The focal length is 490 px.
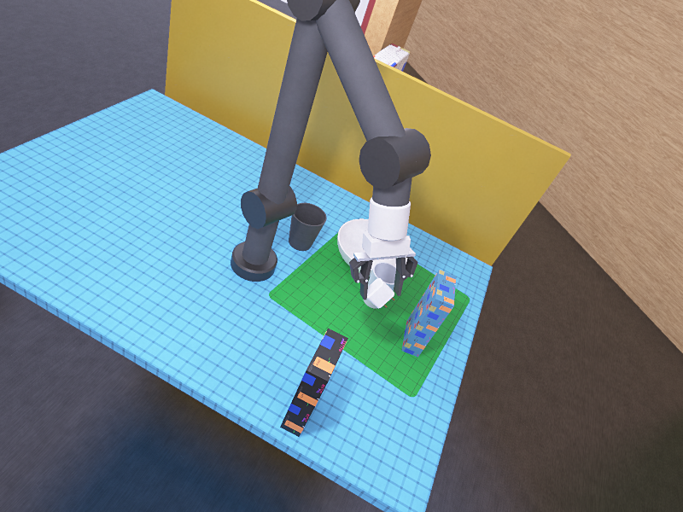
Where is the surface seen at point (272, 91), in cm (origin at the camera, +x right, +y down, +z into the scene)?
(-20.3, -48.6, 146.3)

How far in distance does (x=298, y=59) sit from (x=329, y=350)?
1.522ft

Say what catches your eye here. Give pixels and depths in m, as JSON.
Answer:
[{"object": "cup", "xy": [304, 232], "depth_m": 1.159}, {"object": "box", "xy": [429, 313], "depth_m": 0.993}, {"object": "charger", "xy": [379, 293], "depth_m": 0.868}]

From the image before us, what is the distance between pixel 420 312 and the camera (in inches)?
41.14

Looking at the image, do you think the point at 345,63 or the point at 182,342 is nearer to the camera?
the point at 345,63

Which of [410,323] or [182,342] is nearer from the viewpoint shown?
[182,342]

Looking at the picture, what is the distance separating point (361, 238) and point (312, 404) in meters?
0.578

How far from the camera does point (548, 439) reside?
224.0cm

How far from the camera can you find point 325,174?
1.550 metres

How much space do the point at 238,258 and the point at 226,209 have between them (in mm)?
206

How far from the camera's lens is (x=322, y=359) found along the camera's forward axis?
30.41 inches

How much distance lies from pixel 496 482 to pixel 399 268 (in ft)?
5.052

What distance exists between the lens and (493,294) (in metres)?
2.858

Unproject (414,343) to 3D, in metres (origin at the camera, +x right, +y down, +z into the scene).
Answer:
(0.156, 0.187, 1.057)

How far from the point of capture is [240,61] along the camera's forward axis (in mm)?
1449

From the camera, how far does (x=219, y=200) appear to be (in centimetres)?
125.2

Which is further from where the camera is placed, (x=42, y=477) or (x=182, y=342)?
(x=42, y=477)

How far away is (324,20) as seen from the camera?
0.721m
